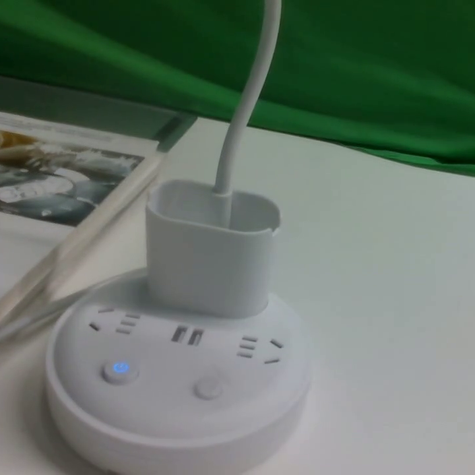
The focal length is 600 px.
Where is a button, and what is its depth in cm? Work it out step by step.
Position in the image: (119, 370)
Edge pixels: (102, 372), (137, 372)
Apparent span = 137 - 102 = 35 px
Physical span ≈ 1.5 cm
Distance = focal length × physical span / apparent span = 600 × 1.5 / 35 = 25.7 cm
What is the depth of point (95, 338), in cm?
29.1
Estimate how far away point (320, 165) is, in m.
0.523
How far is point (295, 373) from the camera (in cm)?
28.8
